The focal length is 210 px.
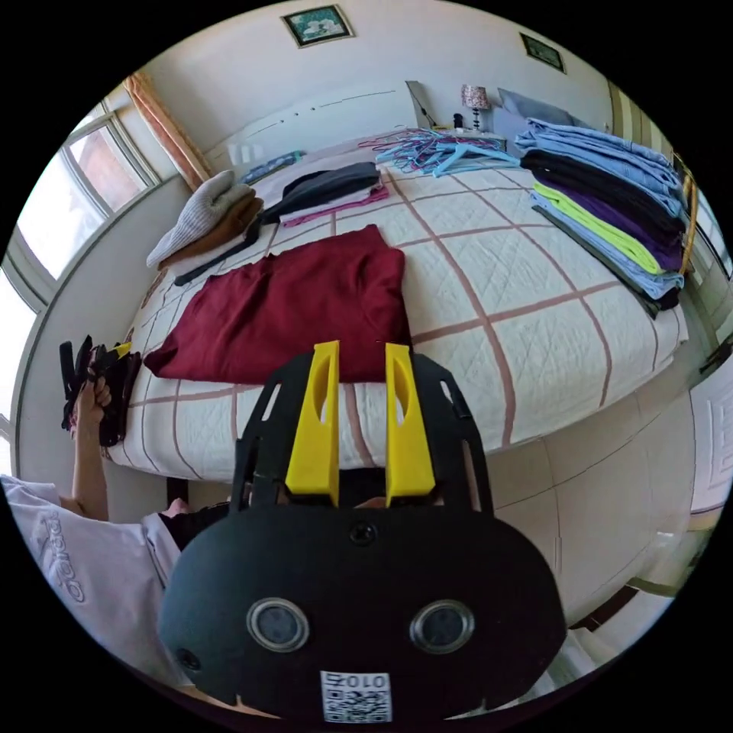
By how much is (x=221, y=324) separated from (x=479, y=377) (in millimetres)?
392

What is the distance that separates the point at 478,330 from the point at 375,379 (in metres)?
0.14

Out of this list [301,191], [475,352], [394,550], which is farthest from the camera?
[301,191]

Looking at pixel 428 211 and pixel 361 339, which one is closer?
pixel 361 339

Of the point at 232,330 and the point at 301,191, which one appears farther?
the point at 301,191

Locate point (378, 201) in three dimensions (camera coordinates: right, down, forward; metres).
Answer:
(0.032, -0.414, 0.415)

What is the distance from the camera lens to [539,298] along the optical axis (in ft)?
0.72

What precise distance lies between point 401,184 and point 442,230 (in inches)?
11.70

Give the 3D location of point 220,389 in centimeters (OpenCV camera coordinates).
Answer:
(-22.8, 2.4, 29.0)

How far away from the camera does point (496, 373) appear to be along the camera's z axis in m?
0.21

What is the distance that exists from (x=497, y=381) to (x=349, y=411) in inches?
6.57

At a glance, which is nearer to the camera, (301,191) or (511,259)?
(511,259)

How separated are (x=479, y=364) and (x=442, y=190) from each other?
0.47m

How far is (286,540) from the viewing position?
0.04 metres

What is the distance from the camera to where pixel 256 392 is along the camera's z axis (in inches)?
10.57

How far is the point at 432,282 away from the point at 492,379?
151mm

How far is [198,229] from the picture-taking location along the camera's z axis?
37.8cm

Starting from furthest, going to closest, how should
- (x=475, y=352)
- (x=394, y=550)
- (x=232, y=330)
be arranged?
(x=232, y=330)
(x=475, y=352)
(x=394, y=550)

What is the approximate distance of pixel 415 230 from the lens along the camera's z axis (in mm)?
328

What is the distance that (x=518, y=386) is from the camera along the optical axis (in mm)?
201

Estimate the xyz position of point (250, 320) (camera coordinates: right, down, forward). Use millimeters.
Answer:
(-180, -84, 301)

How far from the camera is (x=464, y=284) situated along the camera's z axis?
25.5cm

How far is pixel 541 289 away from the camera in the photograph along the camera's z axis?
0.22m
